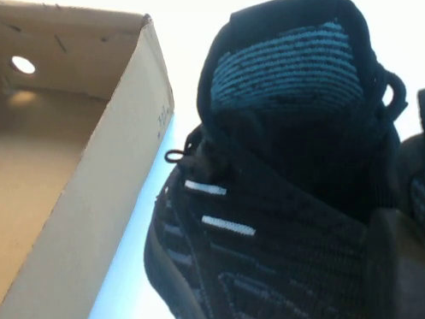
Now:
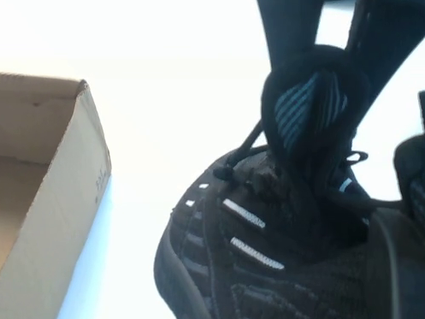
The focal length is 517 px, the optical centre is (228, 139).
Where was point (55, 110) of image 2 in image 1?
[121, 46]
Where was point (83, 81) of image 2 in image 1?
[147, 15]
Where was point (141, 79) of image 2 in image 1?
[207, 22]
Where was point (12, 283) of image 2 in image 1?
[75, 199]
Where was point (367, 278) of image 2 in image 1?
on the gripper
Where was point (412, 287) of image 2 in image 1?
on the gripper
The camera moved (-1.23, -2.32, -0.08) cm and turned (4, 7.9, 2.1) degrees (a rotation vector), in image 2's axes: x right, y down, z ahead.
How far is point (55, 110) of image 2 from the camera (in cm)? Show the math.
Match in image 1: (121, 46)
Lens distortion: small
Corrected for the turn = (121, 46) rotated by (-4, -7.9, -2.1) degrees = (43, 85)
Disparity in y = 85 − 110 = -25 px
Pixels from centre = 85 − 139 = -54 px
Depth = (focal length × move down − pixels from centre × move ahead) ÷ disparity = (517 × (-2.32) − (-54) × (-0.08)) ÷ (-25) = (-1199.44 − 4.32) ÷ (-25) = -1203.76 ÷ (-25) = 48.2 cm
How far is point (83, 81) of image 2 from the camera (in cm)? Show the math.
Match in image 1: (147, 15)
Lens distortion: small
Corrected for the turn = (147, 15) rotated by (-4, -7.9, -2.1) degrees = (70, 54)
Disparity in y = 54 − 81 = -27 px
Pixels from centre = 54 − 139 = -85 px
Depth = (focal length × move down − pixels from centre × move ahead) ÷ disparity = (517 × (-2.32) − (-85) × (-0.08)) ÷ (-27) = (-1199.44 − 6.8) ÷ (-27) = -1206.24 ÷ (-27) = 44.7 cm
